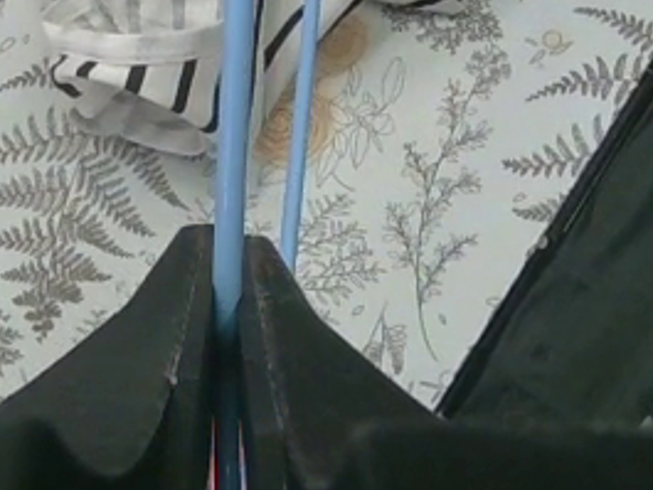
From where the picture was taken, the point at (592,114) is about 40.3 cm away.
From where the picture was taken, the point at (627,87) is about 40.3 cm away.
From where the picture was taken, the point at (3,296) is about 40.7 cm away.
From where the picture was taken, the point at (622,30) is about 40.5 cm away.
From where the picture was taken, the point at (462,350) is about 40.0 cm away.
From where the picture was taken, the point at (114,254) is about 40.6 cm away.
